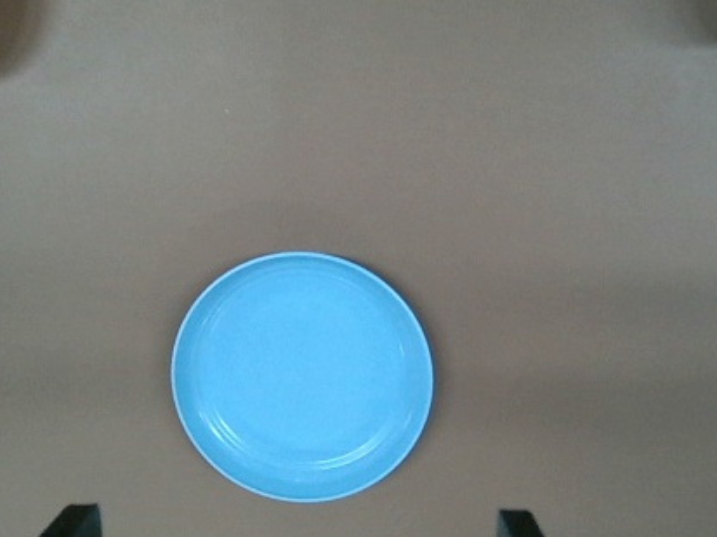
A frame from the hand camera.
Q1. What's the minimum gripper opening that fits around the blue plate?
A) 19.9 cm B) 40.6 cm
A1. A)

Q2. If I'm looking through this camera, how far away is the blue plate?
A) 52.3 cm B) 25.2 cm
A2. A)

